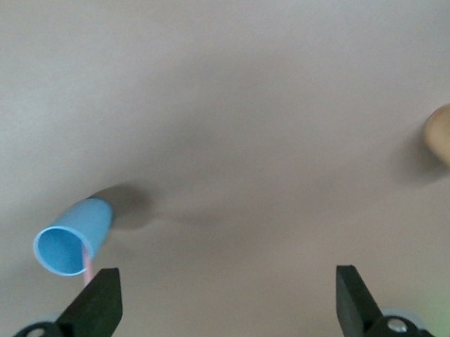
Width across the blue cup near (84,225), please.
7.1cm
what is distance of the blue cup near (84,225) to the camera
49.6cm
